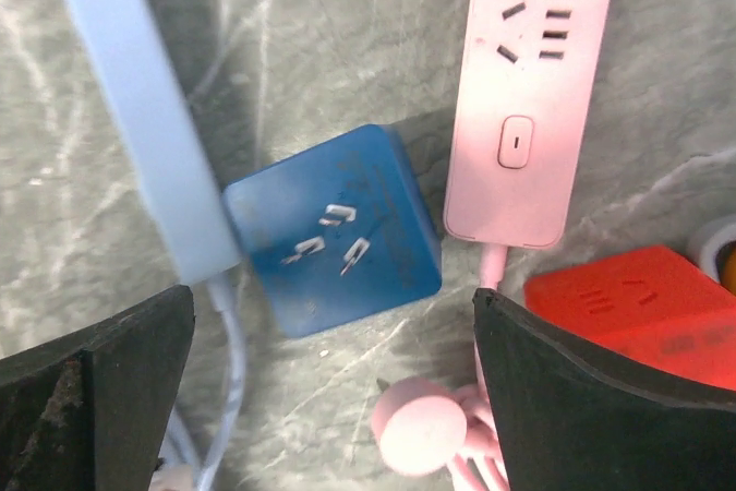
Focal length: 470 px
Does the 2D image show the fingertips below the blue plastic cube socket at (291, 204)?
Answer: Yes.
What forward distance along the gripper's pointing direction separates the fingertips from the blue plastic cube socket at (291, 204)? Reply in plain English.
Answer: The remaining forward travel before the fingers are even with the blue plastic cube socket at (291, 204) is 2.7 cm.
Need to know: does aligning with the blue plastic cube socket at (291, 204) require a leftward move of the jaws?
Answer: yes
